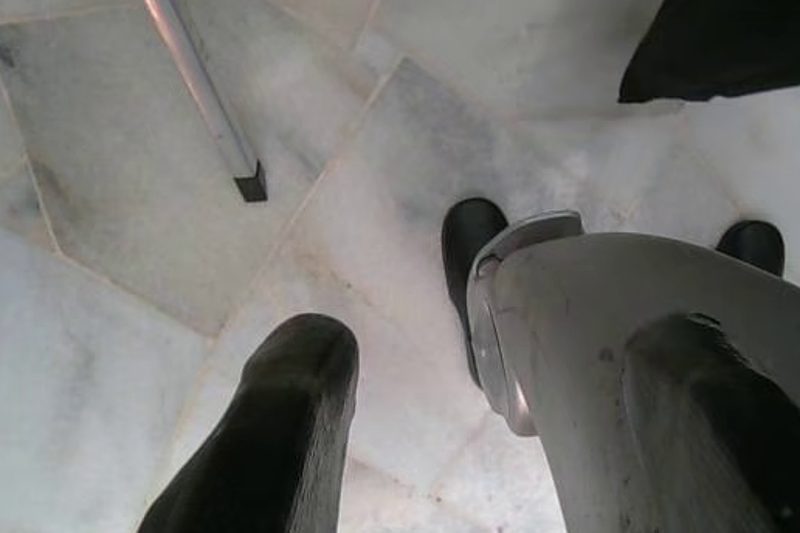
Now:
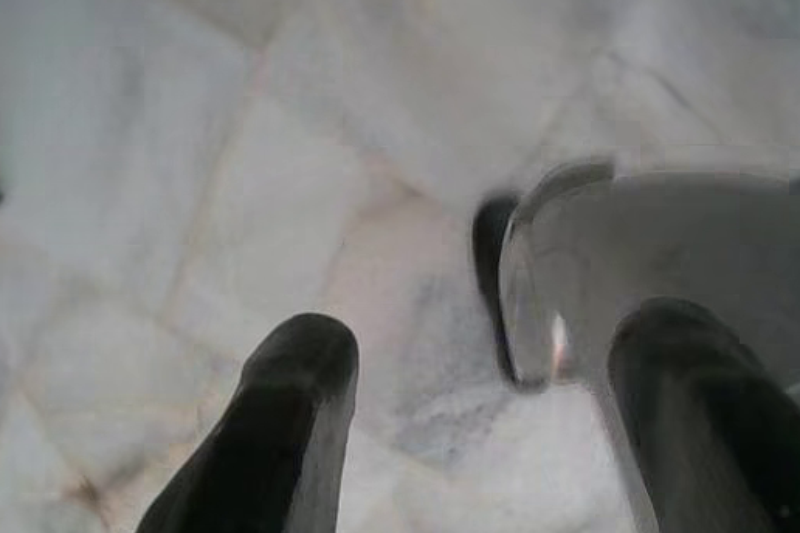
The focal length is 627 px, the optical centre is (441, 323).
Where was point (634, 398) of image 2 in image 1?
on the gripper
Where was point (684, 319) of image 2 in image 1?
on the gripper
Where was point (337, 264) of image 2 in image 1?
hidden
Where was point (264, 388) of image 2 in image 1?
on the gripper
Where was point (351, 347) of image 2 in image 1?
on the gripper
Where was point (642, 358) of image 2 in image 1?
on the gripper
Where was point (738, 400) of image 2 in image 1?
on the gripper
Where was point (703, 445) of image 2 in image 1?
on the gripper
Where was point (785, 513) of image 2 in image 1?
on the gripper
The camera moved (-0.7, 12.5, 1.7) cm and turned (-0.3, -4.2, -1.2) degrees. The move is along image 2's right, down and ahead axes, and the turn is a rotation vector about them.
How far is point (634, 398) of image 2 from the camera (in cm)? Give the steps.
In image 1: it moves with the camera, so can't triangulate
Depth by eye: about 9.4 cm
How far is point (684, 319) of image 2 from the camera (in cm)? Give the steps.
In image 1: it moves with the camera, so can't triangulate
Depth by eye: about 9.2 cm
